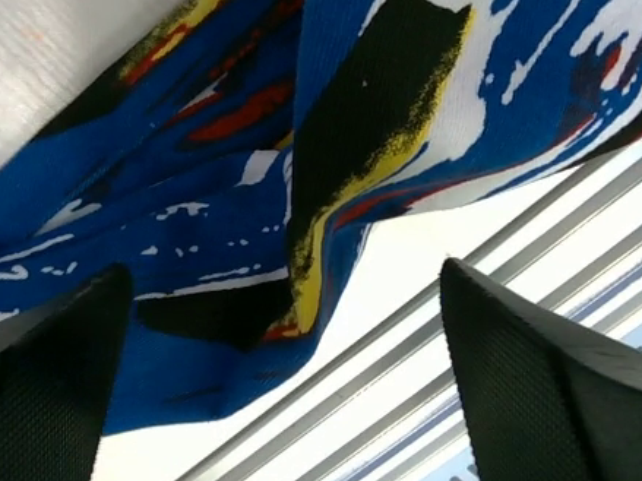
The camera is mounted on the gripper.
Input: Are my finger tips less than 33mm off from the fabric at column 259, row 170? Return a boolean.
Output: False
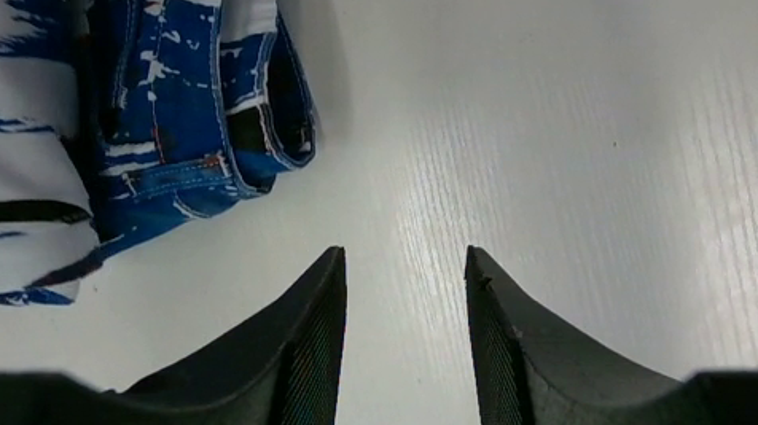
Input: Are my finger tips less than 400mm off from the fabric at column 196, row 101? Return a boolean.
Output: True
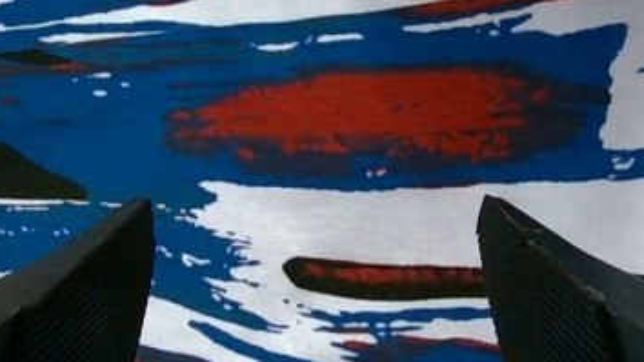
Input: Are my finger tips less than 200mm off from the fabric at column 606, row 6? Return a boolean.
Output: True
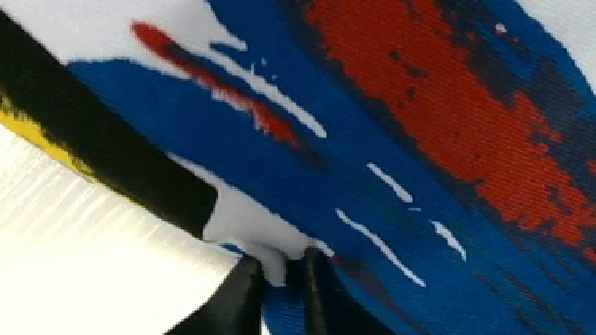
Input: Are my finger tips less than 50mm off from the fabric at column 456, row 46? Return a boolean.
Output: False
